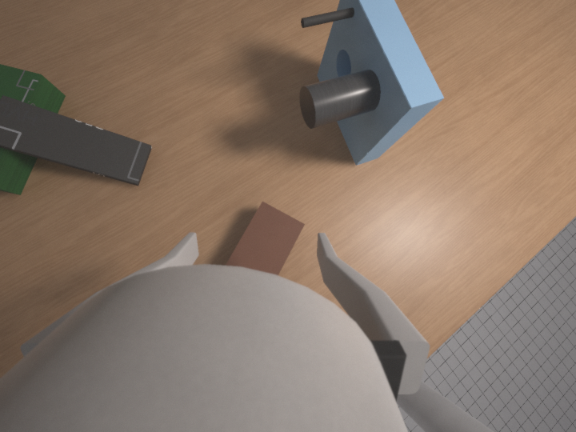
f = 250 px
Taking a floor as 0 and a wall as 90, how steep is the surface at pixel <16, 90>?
0°.
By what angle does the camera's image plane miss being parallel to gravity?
77°.
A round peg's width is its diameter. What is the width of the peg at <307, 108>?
1.2 inches.
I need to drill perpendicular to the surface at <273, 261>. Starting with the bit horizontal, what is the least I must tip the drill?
90°.
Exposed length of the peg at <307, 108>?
2.2 inches.
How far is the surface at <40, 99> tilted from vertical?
0°.
